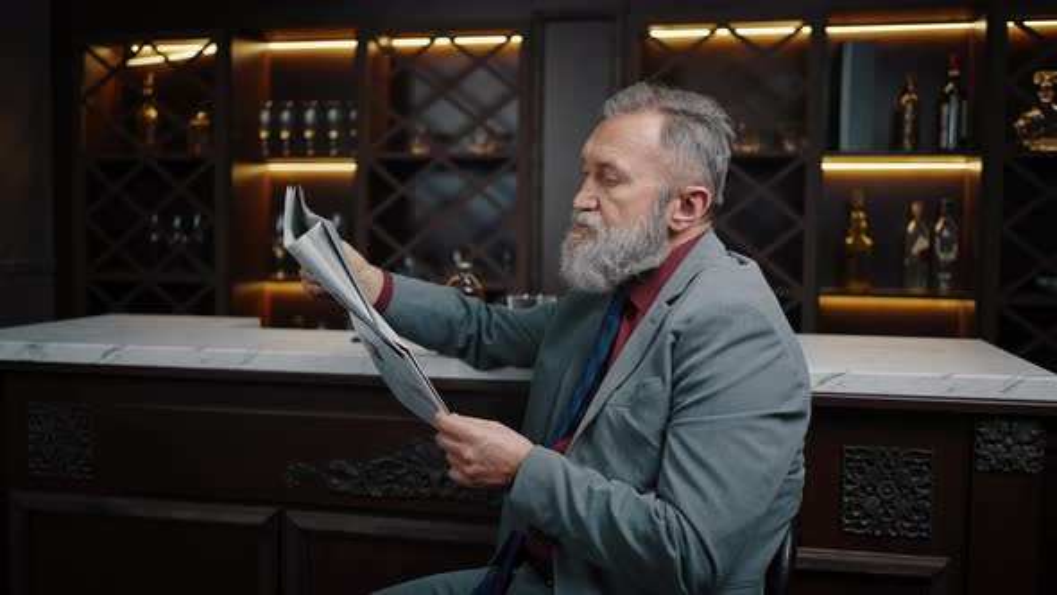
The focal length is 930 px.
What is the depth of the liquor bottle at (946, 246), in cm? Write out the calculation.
Edges: (947, 197), (945, 295)
Actual size: about 37.5 cm
Apparent size = sqrt((947 - 945)^2 + (295 - 197)^2) = 98 px
Depth = focal length * actual size / apparent size = 930 * 37.5 / 98 = 355.9 cm
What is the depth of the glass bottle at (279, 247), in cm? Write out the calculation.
Edges: (279, 215), (279, 280)
Actual size: about 29.2 cm
Apparent size = 280 - 215 = 65 px
Depth = focal length * actual size / apparent size = 930 * 29.2 / 65 = 417.8 cm
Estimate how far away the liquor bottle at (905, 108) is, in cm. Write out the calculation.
Edges: (906, 75), (905, 152)
Actual size: about 29.9 cm
Apparent size = sqrt((906 - 905)^2 + (152 - 75)^2) = 77 px
Depth = focal length * actual size / apparent size = 930 * 29.9 / 77 = 361.1 cm
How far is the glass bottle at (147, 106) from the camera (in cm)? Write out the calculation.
Edges: (149, 71), (146, 150)
Actual size: about 35.3 cm
Apparent size = sqrt((149 - 146)^2 + (150 - 71)^2) = 79 px
Depth = focal length * actual size / apparent size = 930 * 35.3 / 79 = 415.6 cm
